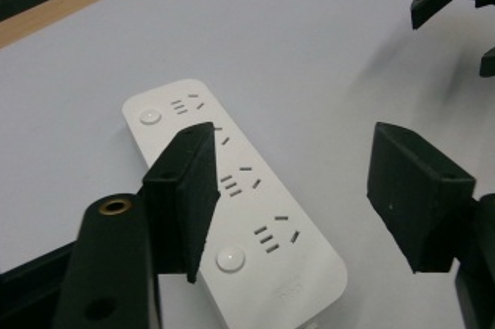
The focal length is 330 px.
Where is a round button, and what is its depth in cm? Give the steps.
Position in the image: (232, 255)
Endpoints: (217, 259), (244, 259)
Size in pixels = 244 - 217 = 27 px
Actual size ~ 1.4 cm
Depth = focal length * actual size / size in pixels = 330 * 1.4 / 27 = 17.1 cm
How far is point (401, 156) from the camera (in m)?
0.092
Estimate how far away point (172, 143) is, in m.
0.096
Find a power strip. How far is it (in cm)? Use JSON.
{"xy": [271, 268], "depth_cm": 17.2}
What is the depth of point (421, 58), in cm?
35.1
